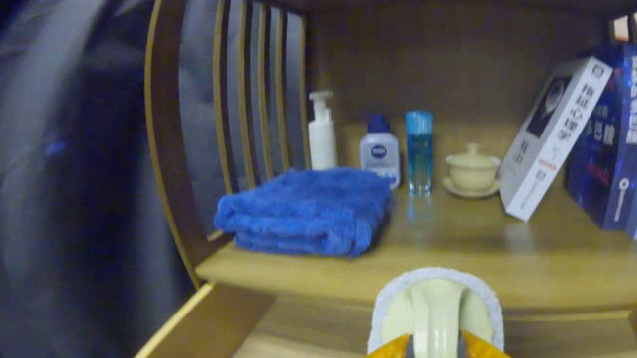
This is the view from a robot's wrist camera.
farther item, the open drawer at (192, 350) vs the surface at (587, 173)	The surface at (587, 173).
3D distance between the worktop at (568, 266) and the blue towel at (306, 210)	10.6 inches.
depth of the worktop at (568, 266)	9.0 inches.
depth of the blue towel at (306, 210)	12.7 inches.
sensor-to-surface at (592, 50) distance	11.3 inches.
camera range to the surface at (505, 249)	11.2 inches.
